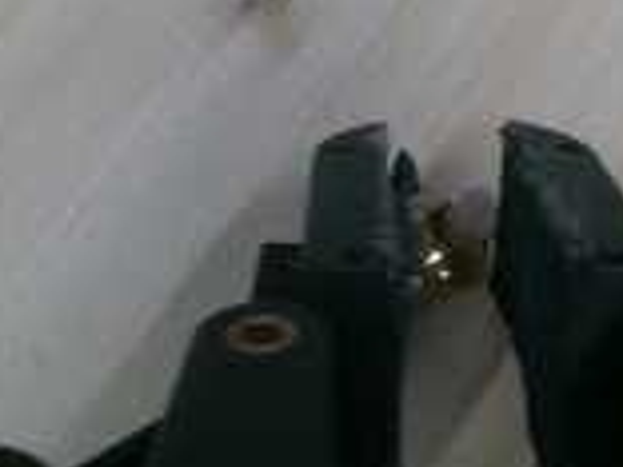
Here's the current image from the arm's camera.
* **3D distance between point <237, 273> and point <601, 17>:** 0.061 m
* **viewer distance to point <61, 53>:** 0.126 m
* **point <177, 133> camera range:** 0.122 m
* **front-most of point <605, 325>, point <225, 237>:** point <605, 325>
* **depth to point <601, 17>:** 0.116 m
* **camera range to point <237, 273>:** 0.119 m
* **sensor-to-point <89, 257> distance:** 0.122 m
